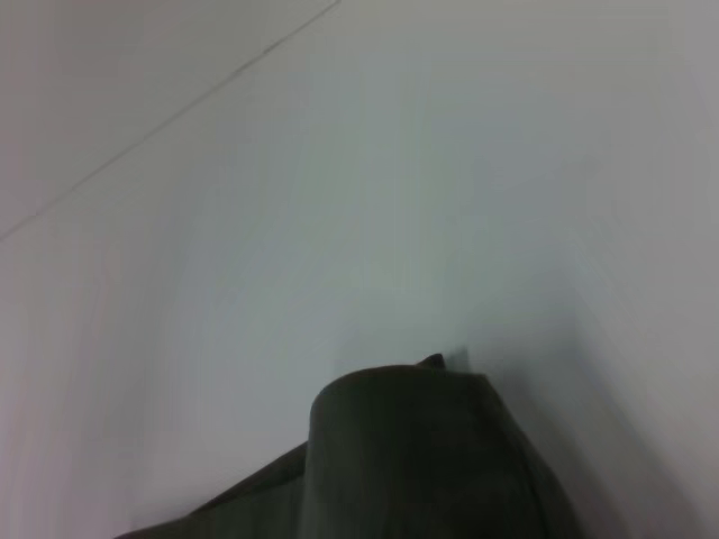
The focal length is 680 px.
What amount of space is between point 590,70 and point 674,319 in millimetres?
100

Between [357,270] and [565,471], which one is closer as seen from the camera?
[565,471]

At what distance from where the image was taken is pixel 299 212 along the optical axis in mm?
351

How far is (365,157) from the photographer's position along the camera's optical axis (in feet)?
1.074

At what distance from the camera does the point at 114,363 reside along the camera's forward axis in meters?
0.444

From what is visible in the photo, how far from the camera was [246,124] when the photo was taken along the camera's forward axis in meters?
0.407

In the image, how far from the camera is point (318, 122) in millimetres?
360

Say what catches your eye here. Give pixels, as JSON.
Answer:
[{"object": "shirt", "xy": [427, 460]}]

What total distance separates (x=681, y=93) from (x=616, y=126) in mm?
23

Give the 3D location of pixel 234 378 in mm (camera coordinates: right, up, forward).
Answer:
(-69, -56, 353)

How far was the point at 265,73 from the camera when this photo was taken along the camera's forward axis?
0.406 meters

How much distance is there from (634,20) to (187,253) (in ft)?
0.913

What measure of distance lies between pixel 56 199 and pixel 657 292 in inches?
20.21

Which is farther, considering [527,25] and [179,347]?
[179,347]

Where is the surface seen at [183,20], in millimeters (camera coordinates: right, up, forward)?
(-132, 181, 497)

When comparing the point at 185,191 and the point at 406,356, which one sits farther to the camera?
the point at 185,191

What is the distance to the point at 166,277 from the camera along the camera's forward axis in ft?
1.396

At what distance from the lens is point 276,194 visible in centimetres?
36.9
